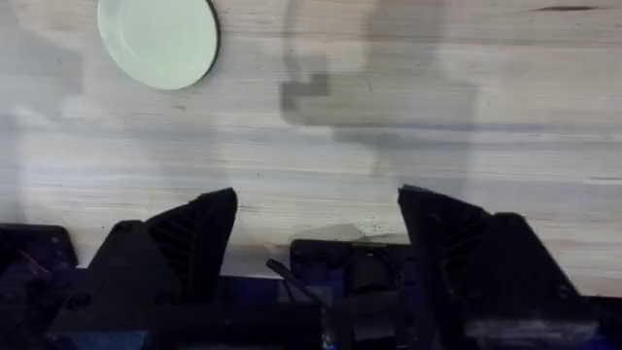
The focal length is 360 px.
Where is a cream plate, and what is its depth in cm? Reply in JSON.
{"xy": [158, 33], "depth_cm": 34.5}
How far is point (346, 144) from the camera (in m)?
0.392
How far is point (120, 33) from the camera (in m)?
0.347
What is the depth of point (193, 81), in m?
0.361
